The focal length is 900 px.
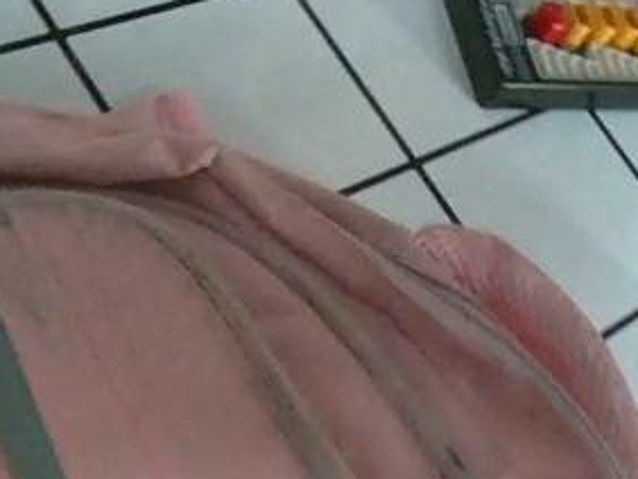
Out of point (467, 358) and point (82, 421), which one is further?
point (467, 358)

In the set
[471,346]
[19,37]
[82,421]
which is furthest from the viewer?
[19,37]

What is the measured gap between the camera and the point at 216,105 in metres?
0.354

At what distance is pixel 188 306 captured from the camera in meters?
0.229

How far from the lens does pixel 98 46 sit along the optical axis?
0.353 meters

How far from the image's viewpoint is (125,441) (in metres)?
0.204

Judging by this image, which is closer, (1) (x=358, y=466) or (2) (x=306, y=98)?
(1) (x=358, y=466)

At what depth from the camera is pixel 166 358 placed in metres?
0.218

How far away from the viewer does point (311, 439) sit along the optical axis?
21.6cm

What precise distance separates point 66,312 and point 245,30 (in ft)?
0.623

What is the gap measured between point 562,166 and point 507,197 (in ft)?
0.117

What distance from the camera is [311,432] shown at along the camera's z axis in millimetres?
217

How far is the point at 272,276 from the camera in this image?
9.66 inches

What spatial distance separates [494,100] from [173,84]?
5.26 inches

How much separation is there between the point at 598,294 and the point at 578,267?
14mm

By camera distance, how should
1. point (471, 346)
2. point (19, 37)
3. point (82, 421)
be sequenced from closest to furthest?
point (82, 421) → point (471, 346) → point (19, 37)

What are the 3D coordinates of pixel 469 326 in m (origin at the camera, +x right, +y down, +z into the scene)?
(0.042, 0.024, 0.247)

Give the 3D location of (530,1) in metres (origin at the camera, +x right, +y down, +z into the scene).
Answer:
(0.096, -0.107, 0.407)

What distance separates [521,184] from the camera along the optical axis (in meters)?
0.378

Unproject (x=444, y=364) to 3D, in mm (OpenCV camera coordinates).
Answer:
(35, 35, 248)

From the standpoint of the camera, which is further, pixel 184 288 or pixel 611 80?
pixel 611 80

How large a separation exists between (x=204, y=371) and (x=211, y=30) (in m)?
0.190

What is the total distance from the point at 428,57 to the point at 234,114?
0.095 meters
